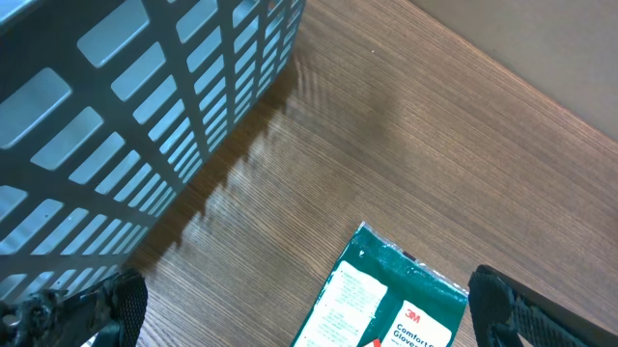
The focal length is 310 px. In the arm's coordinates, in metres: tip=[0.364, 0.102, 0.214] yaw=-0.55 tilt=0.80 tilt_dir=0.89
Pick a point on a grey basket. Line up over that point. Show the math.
Grey basket: at (136, 76)
Where the gripper would land: (277, 282)
Error right in the image ≈ -0.069 m
Error up in the image ≈ 0.081 m
Image right, in the arm's axes = (cos(yaw), sin(yaw)) = (cos(-0.55), sin(-0.55)) = (0.853, -0.523)
Image up, in the arm's axes = (-sin(yaw), cos(yaw)) = (0.523, 0.853)
Move = error right × image right + error up × image up = -0.069 × (0.853, -0.523) + 0.081 × (0.523, 0.853) = (-0.016, 0.105) m
Goal = tip + move = (0.364, 0.102) + (-0.016, 0.105) = (0.348, 0.207) m
Distance to move = √((-0.016)² + 0.105²) = 0.106 m
Lined up before moving (within 0.02 m)? 0.106 ≥ 0.02, so no
